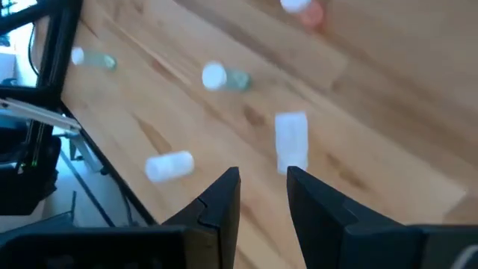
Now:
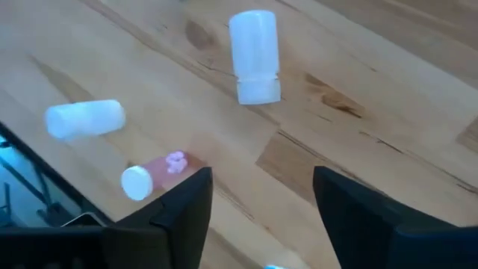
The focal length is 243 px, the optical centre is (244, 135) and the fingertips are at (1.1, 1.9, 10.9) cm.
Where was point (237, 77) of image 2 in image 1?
[278, 155]
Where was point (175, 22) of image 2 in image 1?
[236, 106]
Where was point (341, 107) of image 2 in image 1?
[354, 182]
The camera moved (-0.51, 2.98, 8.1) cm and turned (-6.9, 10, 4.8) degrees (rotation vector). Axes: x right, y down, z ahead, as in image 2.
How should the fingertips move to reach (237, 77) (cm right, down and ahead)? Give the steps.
In image 1: (278, 155)
Lens distortion: small
With the camera's turn undone = (278, 155) rotated by (6.9, -10, -4.8) degrees = (236, 124)
Shift in y = 124 - 77 = 47 px
Pixels from centre = 124 - 135 = -11 px
Depth = (focal length · move down - pixels from centre · move ahead) / shift = (243 · 2.98 - (-11) · 8.1) / 47 = (724.14 - (-89.1)) / 47 = 813.24 / 47 = 17.3 cm
Right of the camera = (x - centre x) · depth / focal length = (237 - 244) · 17.3 / 243 = -0.5 cm
Down from the camera = (y - centre y) · depth / focal length = (77 - 135) · 17.3 / 243 = -4.1 cm
Offset = (right, down, depth) - fingertips = (-0.5, -4.1, 17.3) - (1.1, 1.9, 10.9) = (-1.6, -6.0, 6.4) cm
Is that point where the fingertips would close? no
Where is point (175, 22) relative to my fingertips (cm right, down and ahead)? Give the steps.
In image 1: (236, 106)
Lens distortion: small
With the camera's turn undone = (236, 106) rotated by (6.9, -10, -4.8) degrees = (188, 77)
Shift in y = 77 - 22 = 55 px
Pixels from centre = 77 - 135 = -58 px
Depth = (focal length · move down - pixels from centre · move ahead) / shift = (243 · 2.98 - (-58) · 8.1) / 55 = (724.14 - (-469.8)) / 55 = 1193.94 / 55 = 21.7 cm
Right of the camera = (x - centre x) · depth / focal length = (175 - 244) · 21.7 / 243 = -6.2 cm
Down from the camera = (y - centre y) · depth / focal length = (22 - 135) · 21.7 / 243 = -10.1 cm
Offset = (right, down, depth) - fingertips = (-6.2, -10.1, 21.7) - (1.1, 1.9, 10.9) = (-7.3, -12.0, 10.8) cm
Is that point where the fingertips would close? no
